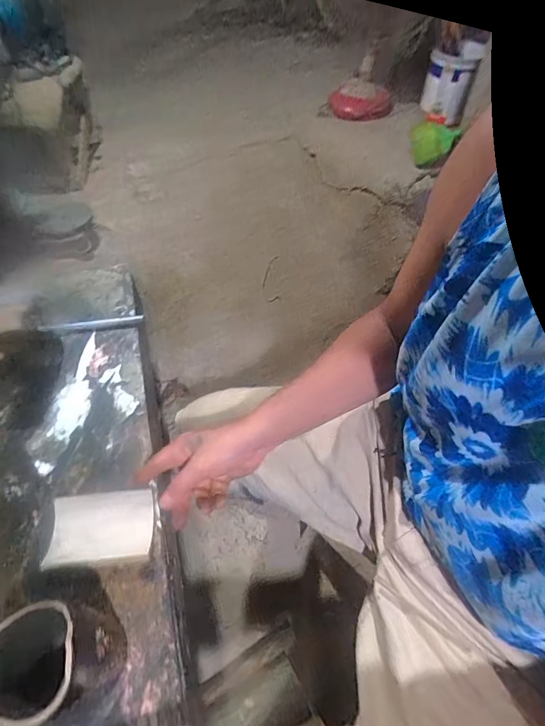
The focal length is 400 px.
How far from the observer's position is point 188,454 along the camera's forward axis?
1.470ft

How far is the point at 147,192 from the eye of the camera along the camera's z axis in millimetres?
1297

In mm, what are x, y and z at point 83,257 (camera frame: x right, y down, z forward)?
(-501, -281, 1050)

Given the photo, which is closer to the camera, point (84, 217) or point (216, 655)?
point (216, 655)

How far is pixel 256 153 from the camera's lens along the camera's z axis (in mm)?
1332

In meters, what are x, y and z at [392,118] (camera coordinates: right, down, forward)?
(0.415, -0.851, 1.378)

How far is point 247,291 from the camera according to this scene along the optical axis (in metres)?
1.23

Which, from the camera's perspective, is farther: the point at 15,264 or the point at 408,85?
the point at 408,85

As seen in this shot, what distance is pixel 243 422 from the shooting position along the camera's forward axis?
0.44 metres

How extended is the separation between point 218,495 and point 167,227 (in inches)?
41.96

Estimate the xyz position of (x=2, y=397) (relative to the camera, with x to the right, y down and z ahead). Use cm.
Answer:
(-38.3, 5.0, 56.3)

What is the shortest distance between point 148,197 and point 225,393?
3.133 feet

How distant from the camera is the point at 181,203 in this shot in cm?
135.7

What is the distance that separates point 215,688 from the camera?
74.5 cm

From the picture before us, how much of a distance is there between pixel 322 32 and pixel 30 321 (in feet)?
4.13

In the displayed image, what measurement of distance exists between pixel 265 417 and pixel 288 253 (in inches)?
36.27

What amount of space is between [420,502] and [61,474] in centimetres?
42.3

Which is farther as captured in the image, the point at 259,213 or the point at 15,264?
the point at 259,213

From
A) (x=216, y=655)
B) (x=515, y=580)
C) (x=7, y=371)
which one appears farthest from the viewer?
(x=216, y=655)

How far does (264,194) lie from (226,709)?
55.30 inches

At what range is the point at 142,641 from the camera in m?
0.39

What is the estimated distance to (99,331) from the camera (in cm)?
62.4

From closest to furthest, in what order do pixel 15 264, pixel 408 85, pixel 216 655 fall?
pixel 216 655, pixel 15 264, pixel 408 85
